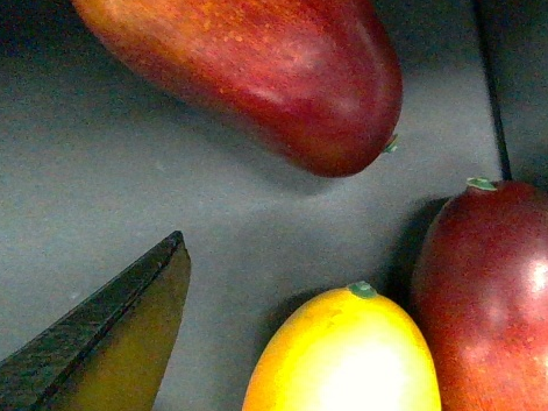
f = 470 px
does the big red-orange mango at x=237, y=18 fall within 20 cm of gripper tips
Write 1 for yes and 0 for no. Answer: 1
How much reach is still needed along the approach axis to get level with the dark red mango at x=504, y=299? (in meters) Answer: 0.014 m
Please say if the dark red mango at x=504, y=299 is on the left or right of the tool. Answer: right
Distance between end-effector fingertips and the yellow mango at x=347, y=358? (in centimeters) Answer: 4.0 cm
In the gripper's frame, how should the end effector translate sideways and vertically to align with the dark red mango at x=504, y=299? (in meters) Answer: right 0.041 m, then down 0.034 m
